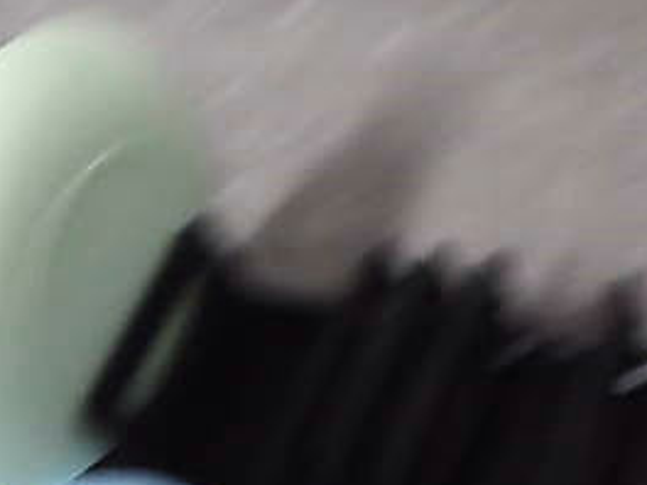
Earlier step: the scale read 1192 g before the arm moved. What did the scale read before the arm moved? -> 1192 g
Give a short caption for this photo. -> Motion-blurred close-up of a tabletop scene
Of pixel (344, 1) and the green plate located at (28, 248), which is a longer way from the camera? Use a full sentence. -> Between pixel (344, 1) and the green plate located at (28, 248), the greater distance from the camera belongs to pixel (344, 1).
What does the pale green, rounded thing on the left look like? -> It looks like a plate, though the photo is blurry.
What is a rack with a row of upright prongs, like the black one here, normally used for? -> It is normally used to hold things upright and apart, often while they dry.
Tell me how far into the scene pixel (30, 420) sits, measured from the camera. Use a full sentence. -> The range from the camera to pixel (30, 420) is 40.8cm.
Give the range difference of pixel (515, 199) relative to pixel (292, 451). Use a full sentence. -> From the viewpoint, pixel (515, 199) is farther than pixel (292, 451) by approximately 12.9cm.
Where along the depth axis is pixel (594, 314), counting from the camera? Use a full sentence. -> The depth at pixel (594, 314) is 45.1cm.
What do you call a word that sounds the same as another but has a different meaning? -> It is called a homophone.
